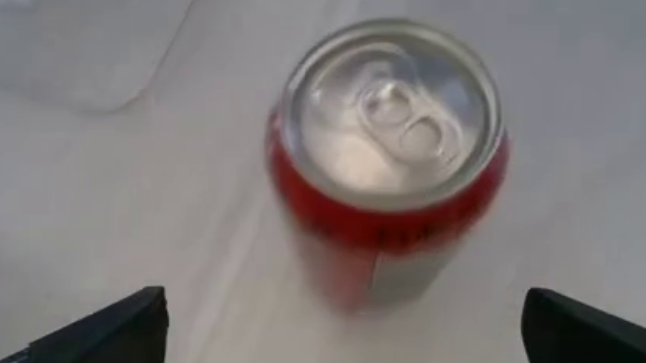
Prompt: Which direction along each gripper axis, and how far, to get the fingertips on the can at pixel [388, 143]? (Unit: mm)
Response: Right 15 millimetres, up 32 millimetres, forward 26 millimetres

